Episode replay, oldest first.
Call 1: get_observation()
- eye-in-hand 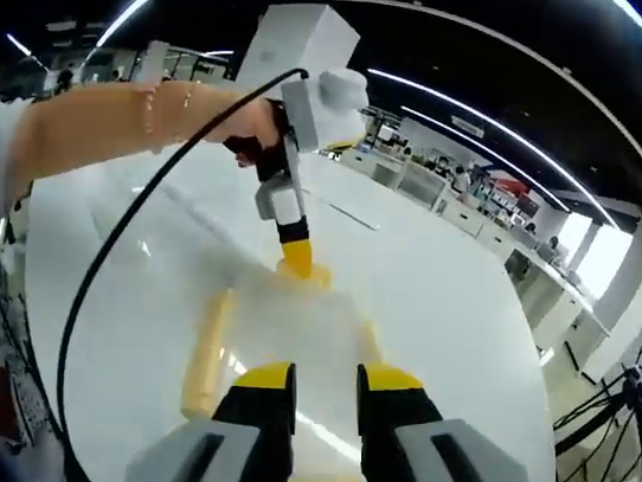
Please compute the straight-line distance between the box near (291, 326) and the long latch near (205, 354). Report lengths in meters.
Around 0.084 m.
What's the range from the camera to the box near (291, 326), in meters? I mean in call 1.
0.217 m.
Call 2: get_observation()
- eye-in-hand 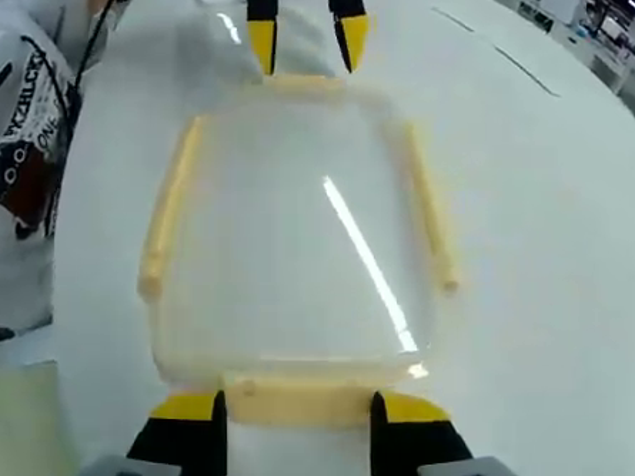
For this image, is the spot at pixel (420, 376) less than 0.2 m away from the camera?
Yep
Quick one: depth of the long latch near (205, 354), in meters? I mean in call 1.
Around 0.158 m.
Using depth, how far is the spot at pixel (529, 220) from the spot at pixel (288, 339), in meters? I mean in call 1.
Around 5.239 m.
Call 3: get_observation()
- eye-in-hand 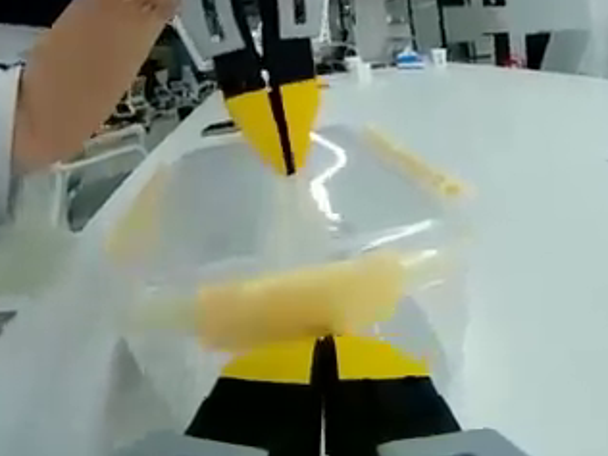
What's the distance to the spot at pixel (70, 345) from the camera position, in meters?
Roughly 0.207 m.
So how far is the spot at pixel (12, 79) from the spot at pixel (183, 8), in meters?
Straight line: 0.205 m.
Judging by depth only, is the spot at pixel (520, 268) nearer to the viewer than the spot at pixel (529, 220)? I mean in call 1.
Yep
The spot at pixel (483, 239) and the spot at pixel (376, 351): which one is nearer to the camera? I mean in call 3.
The spot at pixel (376, 351), I think.
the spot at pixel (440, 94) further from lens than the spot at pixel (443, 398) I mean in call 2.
Yep
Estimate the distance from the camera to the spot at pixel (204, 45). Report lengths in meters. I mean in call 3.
Around 0.173 m.
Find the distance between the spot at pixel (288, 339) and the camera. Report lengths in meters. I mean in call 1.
It's about 0.201 m away.
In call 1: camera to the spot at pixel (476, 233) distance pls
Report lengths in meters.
It's 2.024 m away.
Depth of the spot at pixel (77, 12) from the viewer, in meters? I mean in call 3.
Roughly 0.222 m.
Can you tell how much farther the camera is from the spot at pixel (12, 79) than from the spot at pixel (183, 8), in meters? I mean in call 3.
Approximately 0.089 m.
